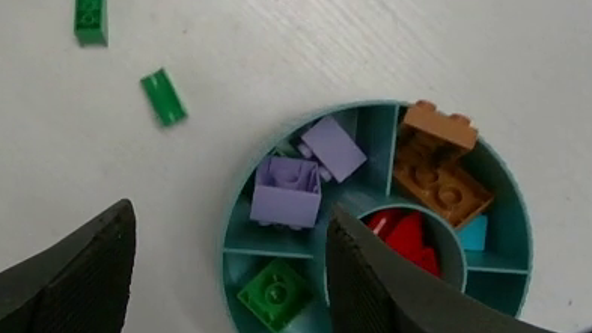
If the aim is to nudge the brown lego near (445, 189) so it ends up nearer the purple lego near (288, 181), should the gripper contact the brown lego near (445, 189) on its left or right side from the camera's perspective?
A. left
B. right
B
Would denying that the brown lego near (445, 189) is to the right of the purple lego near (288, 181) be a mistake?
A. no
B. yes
B
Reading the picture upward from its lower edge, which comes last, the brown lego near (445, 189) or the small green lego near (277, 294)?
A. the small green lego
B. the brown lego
B
